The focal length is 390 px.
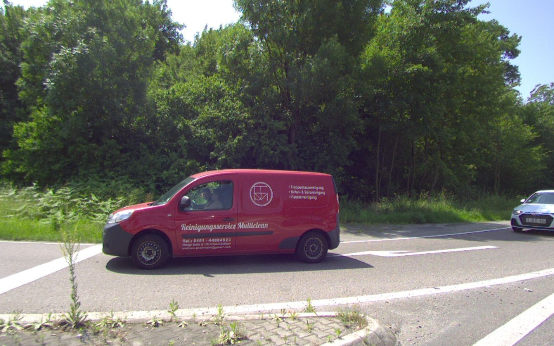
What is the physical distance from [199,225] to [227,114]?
9.53 metres

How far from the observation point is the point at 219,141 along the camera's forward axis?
632 inches

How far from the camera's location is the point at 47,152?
1568cm

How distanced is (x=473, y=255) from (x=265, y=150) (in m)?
8.96

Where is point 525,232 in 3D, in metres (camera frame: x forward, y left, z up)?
(12.68, -7.90, -1.84)

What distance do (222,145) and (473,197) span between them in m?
17.1

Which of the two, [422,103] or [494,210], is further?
[422,103]

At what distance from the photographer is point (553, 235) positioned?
12.1 m

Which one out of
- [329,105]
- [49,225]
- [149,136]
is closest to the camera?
[49,225]

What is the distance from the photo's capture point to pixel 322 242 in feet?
24.8

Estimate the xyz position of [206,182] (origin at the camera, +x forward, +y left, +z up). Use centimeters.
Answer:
(697, 130, -16)

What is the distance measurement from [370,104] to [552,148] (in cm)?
3699

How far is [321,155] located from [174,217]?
1200 cm

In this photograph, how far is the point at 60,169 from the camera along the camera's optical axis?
15297 mm

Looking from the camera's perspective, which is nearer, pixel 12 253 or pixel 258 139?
pixel 12 253

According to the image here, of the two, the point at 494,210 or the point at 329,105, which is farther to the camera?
the point at 494,210

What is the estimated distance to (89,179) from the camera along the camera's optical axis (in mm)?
13864

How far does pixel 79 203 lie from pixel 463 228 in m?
12.9

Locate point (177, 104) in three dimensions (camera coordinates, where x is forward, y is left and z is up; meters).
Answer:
(17.64, 4.62, 3.02)

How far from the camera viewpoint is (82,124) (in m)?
14.9

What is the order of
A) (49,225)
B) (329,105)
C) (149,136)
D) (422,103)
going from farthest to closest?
(422,103) > (149,136) > (329,105) > (49,225)

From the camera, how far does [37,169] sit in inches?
616

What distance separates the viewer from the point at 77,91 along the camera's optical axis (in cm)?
1470
